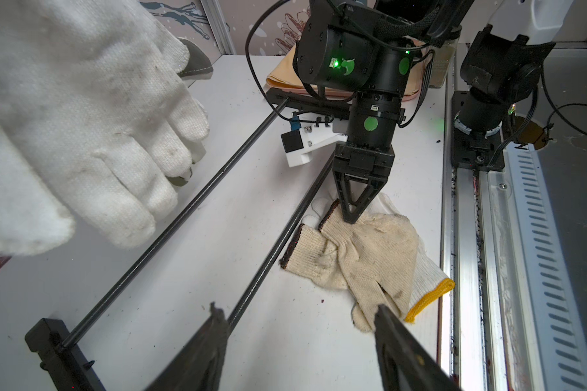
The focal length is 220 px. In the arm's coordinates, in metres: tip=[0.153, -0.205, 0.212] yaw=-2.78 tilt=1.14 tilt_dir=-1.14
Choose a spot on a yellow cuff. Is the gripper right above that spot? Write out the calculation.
Yellow cuff: at (446, 285)
Spot straight below the gripper: (327, 353)
Gap right in the image ≈ 0.147 m
Gap up in the image ≈ 0.059 m
Image right, in the arm's axes = (cos(yaw), sin(yaw)) = (cos(-2.78), sin(-2.78)) = (-0.935, -0.354)
Image up, in the arm's axes = (-sin(yaw), cos(yaw)) = (0.354, -0.935)
Move = gap right × image right + gap up × image up = 0.147 × (-0.935, -0.354) + 0.059 × (0.354, -0.935) = (-0.117, -0.107) m
New position = tip + move = (0.153, -0.205) + (-0.117, -0.107) = (0.036, -0.312) m
Distance to move = √((-0.117)² + (-0.107)²) = 0.159 m
Lined up (within 0.02 m)? 0.159 ≥ 0.02, so no
